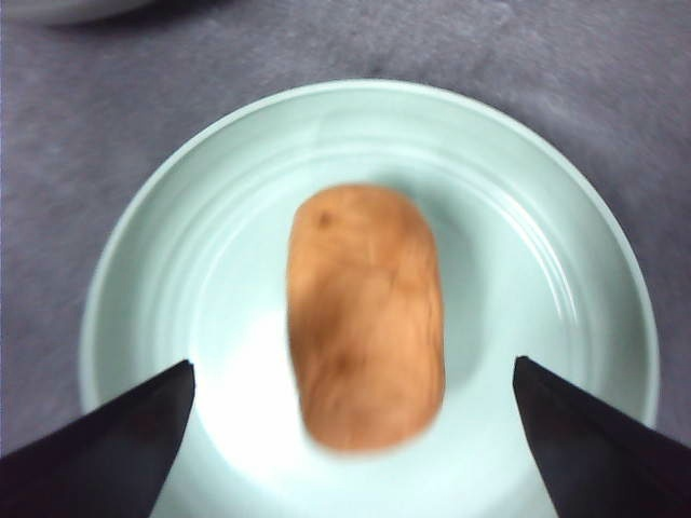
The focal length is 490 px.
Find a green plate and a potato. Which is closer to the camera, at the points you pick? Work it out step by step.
Green plate: pixel (543, 285), depth ≈ 18.0 cm
Potato: pixel (365, 318), depth ≈ 14.2 cm
Compare the depths: 14.2 < 18.0
Answer: potato
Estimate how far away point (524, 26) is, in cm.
19.9
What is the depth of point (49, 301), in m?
0.213
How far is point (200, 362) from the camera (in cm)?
19.6
